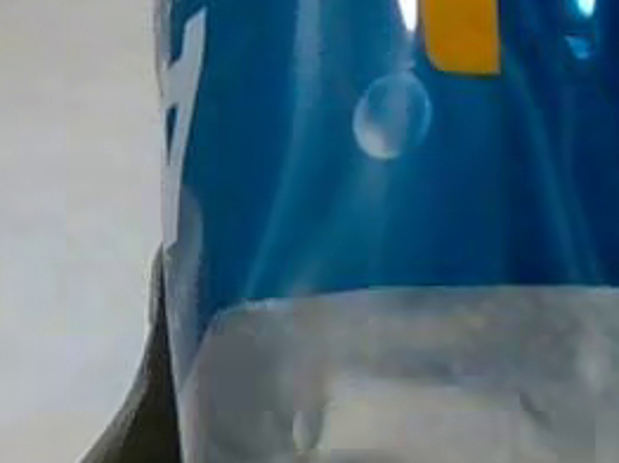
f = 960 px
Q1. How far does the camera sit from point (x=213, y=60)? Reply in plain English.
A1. The camera is 6.9 cm from point (x=213, y=60).

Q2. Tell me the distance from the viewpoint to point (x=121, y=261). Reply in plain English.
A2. Close to 35.4 cm.

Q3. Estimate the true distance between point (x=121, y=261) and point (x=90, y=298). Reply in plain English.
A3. I get 1.9 cm.

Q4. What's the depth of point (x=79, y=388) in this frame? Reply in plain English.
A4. It's about 30.5 cm away.

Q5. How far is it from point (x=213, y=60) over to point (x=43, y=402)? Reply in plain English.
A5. It's about 25.6 cm.

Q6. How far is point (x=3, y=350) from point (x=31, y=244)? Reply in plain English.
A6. Roughly 6.1 cm.

